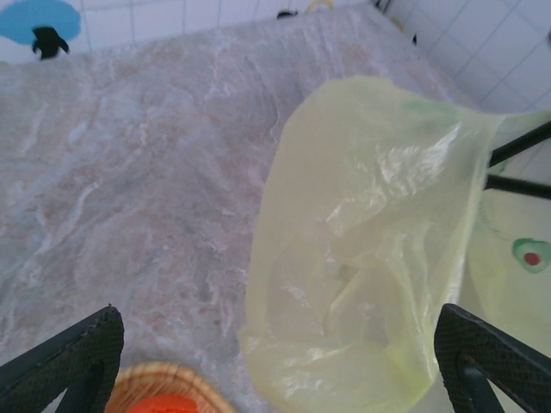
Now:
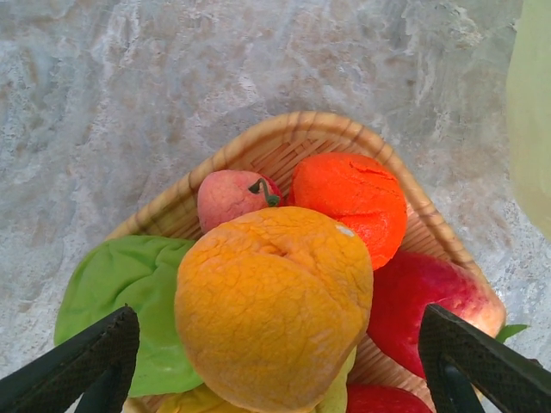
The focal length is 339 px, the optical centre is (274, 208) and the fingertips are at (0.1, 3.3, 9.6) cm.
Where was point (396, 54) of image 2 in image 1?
[205, 305]
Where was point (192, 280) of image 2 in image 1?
out of view
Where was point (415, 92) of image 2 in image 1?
[221, 328]
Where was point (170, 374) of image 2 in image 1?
out of view
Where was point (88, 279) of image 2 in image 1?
out of view
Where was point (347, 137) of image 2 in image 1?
[169, 376]
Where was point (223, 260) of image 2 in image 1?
out of view
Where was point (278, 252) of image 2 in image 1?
out of view
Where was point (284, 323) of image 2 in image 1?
out of view
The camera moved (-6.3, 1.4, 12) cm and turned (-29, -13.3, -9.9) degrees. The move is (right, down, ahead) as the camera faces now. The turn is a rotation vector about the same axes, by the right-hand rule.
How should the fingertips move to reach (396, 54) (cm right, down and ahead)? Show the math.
In image 1: (205, 305)
Lens distortion: small
Corrected for the turn = (205, 305) rotated by (29, 13.3, 9.9) degrees = (286, 123)
Disparity in x = 286 - 396 = -110 px
Pixels from centre = 286 - 274 = 12 px
Depth = (focal length * move right - pixels from centre * move ahead) / disparity = (339 * (-6.3) - 12 * 12) / (-110) = (-2135.7 - 144) / (-110) = -2279.7 / (-110) = 20.7 cm
Right of the camera = (x - centre x) * depth / focal length = (396 - 274) * 20.7 / 339 = 7.4 cm
Down from the camera = (y - centre y) * depth / focal length = (54 - 208) * 20.7 / 339 = -9.4 cm
From the fingertips = (right, down, depth) - fingertips = (7.4, -9.4, 20.7) - (0.1, 3.3, 9.6) = (7.3, -12.7, 11.1) cm
Would the fingertips close on that exact spot? no
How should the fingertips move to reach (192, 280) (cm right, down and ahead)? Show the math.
In image 1: out of view, so can't triangulate
Estimated depth ≈ 10.8 cm
Right of the camera = (x - centre x) * depth / focal length = (192 - 274) * 10.8 / 339 = -2.6 cm
Down from the camera = (y - centre y) * depth / focal length = (280 - 208) * 10.8 / 339 = 2.3 cm
From the fingertips = (right, down, depth) - fingertips = (-2.6, 2.3, 10.8) - (0.1, 3.3, 9.6) = (-2.7, -1.0, 1.2) cm
Would the fingertips close on that exact spot? no
